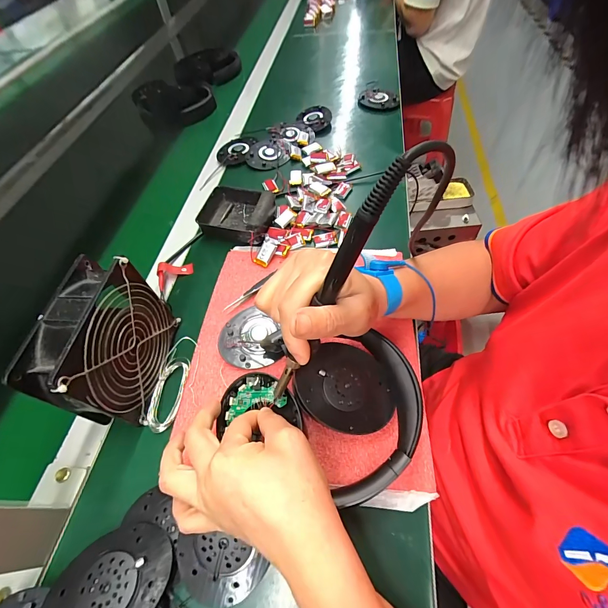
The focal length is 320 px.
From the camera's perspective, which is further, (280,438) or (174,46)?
(174,46)

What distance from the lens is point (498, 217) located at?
1445mm

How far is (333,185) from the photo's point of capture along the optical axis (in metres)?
0.492

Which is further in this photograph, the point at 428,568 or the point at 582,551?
the point at 428,568

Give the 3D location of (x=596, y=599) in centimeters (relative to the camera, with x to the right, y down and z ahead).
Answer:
(15.4, 15.6, 16.8)

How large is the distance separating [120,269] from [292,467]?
0.213 meters

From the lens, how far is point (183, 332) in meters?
0.367

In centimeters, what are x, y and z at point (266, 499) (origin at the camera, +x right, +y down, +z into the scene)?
(-2.2, 11.4, 18.5)

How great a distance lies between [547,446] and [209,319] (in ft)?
1.060

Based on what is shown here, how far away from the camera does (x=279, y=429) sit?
0.725ft

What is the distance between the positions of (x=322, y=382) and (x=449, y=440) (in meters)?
0.191

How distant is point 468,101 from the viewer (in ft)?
3.871

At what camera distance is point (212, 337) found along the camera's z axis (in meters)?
0.350

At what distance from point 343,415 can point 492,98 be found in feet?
4.660

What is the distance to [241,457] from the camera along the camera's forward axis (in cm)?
19.8

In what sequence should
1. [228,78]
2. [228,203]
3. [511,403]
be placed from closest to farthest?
[511,403]
[228,203]
[228,78]

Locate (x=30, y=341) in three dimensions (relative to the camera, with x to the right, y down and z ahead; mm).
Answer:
(-202, 28, 235)

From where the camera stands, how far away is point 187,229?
0.552 metres

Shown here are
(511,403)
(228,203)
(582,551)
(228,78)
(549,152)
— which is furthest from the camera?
(549,152)

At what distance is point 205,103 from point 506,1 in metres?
1.001

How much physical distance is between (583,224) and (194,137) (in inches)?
31.56

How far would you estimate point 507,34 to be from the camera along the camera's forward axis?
1042 mm

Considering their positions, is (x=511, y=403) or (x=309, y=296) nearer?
(x=309, y=296)
